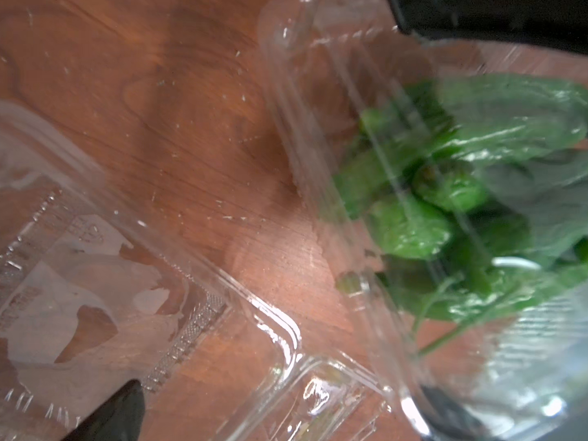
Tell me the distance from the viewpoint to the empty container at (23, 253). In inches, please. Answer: roughly 4.8 in
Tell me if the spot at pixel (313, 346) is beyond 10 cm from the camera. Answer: yes
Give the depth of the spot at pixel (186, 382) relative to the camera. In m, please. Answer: roughly 0.165 m
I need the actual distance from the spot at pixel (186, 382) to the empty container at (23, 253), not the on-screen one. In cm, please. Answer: roughly 10.8 cm
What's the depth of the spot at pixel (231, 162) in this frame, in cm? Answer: roughly 13.9 cm
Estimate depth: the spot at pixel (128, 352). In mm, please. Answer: roughly 149 mm
